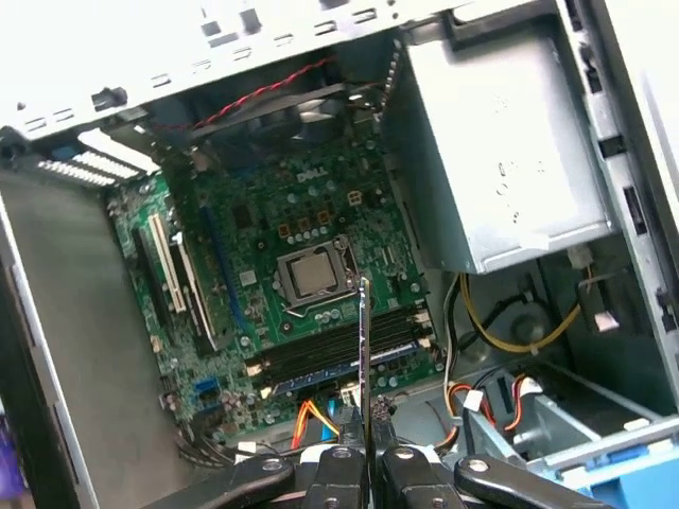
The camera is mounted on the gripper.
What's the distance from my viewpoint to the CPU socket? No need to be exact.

~37 centimetres

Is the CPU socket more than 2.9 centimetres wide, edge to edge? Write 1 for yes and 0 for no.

1

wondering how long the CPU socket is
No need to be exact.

~7 centimetres

